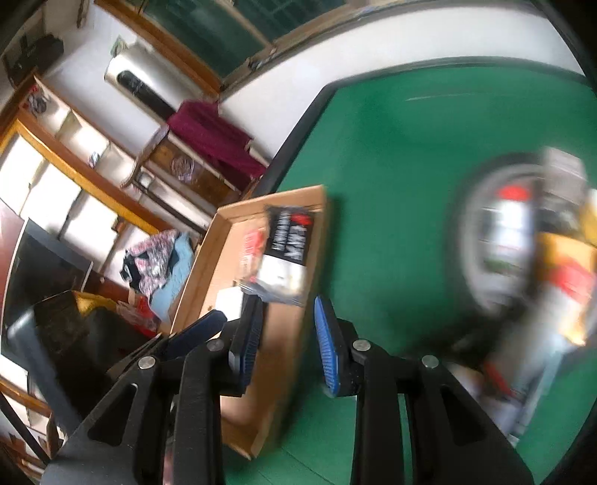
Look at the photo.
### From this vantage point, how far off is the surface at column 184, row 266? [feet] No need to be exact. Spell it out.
four feet

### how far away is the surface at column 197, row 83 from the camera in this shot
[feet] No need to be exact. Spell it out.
four feet

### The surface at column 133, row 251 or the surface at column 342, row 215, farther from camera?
the surface at column 133, row 251

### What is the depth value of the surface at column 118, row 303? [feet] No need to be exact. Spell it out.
four feet

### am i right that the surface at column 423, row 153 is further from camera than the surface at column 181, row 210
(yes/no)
no

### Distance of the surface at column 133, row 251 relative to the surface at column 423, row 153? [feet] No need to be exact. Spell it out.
five feet

